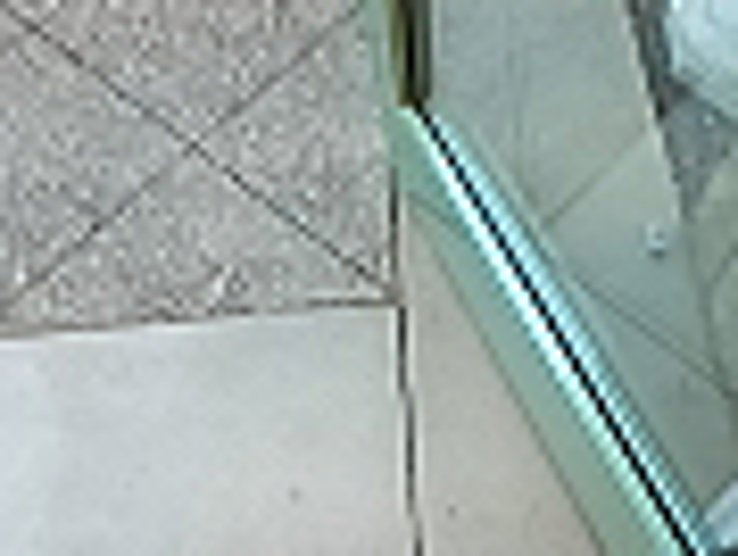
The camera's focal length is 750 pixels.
<question>which is deeper the point at 369,219 or the point at 344,510</question>
<answer>The point at 369,219</answer>
<question>So how far away from us is the point at 269,219 in this picture?</question>
<answer>139 centimeters</answer>
<question>What distance separates the point at 509,543 from the camera?</question>
<answer>110 centimeters</answer>
